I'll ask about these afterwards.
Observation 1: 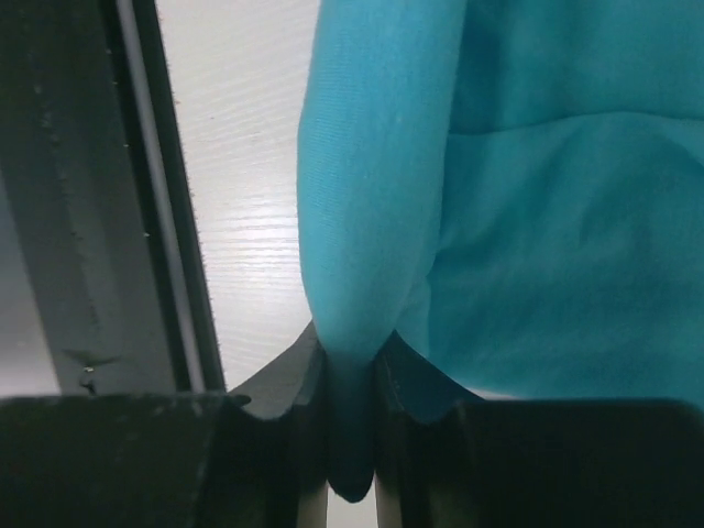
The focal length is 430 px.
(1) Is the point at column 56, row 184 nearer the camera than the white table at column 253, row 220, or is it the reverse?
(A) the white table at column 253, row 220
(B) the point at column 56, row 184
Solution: (A)
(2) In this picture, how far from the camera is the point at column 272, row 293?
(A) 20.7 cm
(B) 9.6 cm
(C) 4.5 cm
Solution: (A)
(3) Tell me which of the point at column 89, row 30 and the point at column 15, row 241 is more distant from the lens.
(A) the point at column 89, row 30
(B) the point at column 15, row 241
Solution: (B)
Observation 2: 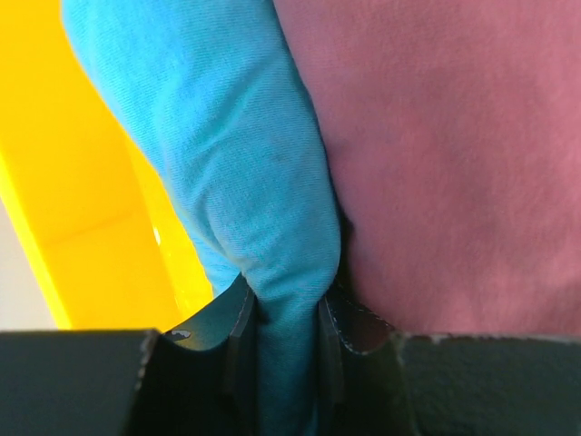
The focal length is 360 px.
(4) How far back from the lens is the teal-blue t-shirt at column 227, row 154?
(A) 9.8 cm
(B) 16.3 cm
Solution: (A)
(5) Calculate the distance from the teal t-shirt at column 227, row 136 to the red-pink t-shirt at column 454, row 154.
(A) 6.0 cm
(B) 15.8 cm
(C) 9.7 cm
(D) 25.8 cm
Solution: (A)
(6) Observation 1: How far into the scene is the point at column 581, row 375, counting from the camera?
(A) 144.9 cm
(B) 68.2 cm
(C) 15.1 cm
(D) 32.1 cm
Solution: (C)
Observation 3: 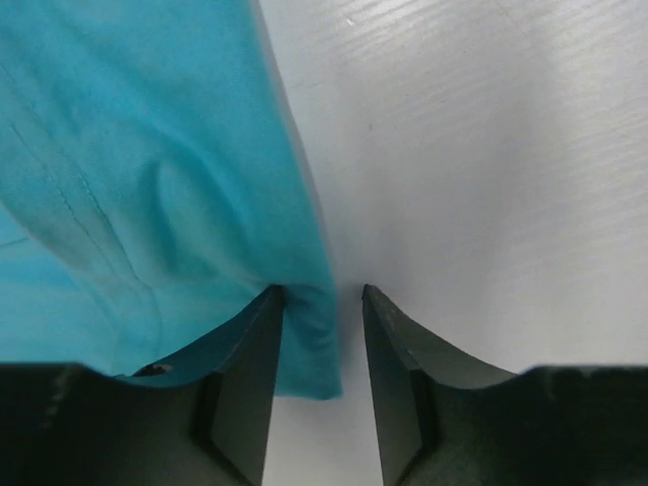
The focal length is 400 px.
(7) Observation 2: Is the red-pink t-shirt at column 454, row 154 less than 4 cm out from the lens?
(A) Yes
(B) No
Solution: (B)
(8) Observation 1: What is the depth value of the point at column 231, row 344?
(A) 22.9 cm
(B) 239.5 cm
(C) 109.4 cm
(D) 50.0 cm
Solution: (A)
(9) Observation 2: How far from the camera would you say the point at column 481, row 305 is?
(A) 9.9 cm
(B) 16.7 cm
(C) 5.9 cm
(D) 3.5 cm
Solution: (A)
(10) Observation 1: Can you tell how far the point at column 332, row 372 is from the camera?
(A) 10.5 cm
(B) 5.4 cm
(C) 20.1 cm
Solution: (A)
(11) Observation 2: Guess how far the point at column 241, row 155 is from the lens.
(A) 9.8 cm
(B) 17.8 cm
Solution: (A)
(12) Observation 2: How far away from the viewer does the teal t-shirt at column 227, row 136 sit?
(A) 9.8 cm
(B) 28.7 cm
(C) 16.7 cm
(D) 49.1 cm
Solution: (A)
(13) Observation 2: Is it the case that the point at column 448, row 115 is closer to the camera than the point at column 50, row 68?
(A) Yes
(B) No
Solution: (A)
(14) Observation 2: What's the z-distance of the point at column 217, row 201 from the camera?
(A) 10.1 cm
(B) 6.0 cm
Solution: (A)
